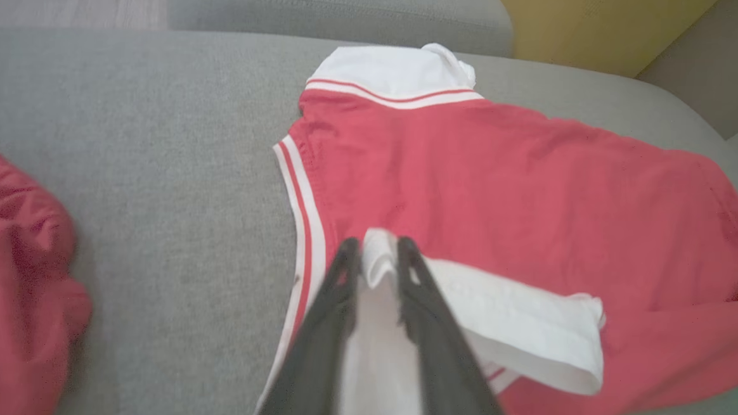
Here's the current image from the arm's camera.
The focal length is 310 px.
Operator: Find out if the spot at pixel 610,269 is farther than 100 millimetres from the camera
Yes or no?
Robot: Yes.
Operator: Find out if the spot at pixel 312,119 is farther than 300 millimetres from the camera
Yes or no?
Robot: No.
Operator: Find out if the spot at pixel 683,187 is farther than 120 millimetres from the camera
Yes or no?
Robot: Yes.
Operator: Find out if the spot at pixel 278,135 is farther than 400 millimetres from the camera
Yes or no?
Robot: No.
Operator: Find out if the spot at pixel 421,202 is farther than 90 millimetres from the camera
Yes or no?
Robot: Yes.
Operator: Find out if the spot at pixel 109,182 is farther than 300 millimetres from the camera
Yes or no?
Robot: No.
